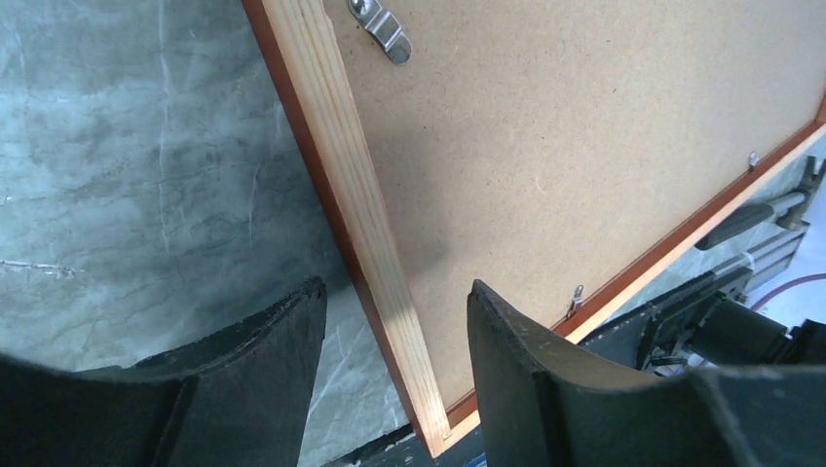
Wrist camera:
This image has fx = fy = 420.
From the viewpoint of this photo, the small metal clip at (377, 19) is 11 centimeters away.
